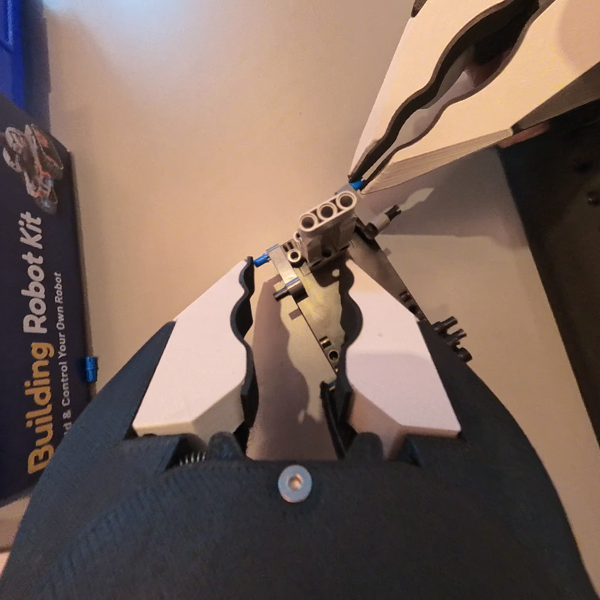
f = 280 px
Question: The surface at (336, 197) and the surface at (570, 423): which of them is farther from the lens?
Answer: the surface at (570, 423)

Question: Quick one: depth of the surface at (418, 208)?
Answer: approx. 7.1 inches

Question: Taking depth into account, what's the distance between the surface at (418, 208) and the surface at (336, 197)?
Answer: approx. 4.2 inches

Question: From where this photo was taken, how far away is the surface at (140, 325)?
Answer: approx. 7.2 inches

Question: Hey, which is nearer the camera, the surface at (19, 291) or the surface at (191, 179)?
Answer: the surface at (19, 291)

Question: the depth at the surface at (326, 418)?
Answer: approx. 6.5 inches

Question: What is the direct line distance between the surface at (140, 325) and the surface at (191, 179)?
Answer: approx. 4.3 inches

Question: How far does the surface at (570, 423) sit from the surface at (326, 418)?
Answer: approx. 5.2 inches

